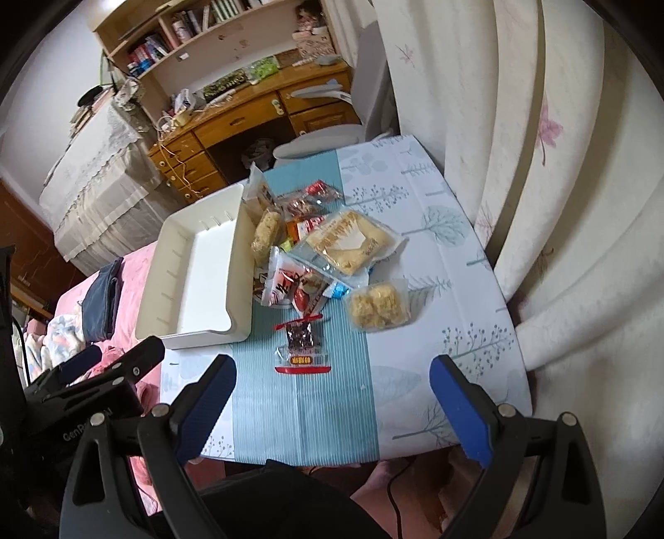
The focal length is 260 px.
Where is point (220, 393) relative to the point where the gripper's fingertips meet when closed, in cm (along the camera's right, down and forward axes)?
(-5.0, 1.0, -3.5)

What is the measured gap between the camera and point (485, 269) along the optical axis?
36.2cm

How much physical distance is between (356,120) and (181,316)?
1.190m

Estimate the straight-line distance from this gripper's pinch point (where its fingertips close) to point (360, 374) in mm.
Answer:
235

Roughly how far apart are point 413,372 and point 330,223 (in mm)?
263

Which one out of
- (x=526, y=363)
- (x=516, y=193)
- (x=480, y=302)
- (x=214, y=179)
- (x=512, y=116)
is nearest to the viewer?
(x=512, y=116)

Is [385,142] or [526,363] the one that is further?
[385,142]

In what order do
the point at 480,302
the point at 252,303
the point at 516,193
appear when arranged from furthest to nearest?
1. the point at 252,303
2. the point at 480,302
3. the point at 516,193

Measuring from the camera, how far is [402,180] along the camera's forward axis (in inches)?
19.22

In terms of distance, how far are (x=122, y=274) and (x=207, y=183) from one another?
754 mm

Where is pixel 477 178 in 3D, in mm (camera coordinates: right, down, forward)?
(225, -168, 325)

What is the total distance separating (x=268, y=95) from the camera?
0.921m

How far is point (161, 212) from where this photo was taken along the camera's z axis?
131.1 cm

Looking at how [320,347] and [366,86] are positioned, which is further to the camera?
[366,86]

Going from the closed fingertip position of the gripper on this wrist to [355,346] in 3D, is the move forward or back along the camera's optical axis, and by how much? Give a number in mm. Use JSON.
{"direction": "forward", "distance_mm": 235}

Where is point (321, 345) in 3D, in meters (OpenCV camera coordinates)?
(-0.019, 0.090, 0.376)

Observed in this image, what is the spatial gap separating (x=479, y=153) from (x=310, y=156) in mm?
449

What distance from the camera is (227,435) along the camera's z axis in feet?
1.120

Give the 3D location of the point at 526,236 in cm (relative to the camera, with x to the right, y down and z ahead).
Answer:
(22.9, -5.8, 23.5)

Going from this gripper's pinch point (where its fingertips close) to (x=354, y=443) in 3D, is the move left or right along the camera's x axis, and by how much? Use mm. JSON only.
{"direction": "right", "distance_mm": 28}

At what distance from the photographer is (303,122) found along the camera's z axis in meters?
1.089

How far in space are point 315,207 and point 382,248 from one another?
16.5cm

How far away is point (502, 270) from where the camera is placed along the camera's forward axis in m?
0.325

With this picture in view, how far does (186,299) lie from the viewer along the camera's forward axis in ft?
1.618

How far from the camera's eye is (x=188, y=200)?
54.63 inches

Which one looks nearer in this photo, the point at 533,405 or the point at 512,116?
the point at 512,116

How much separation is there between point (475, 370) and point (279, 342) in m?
0.301
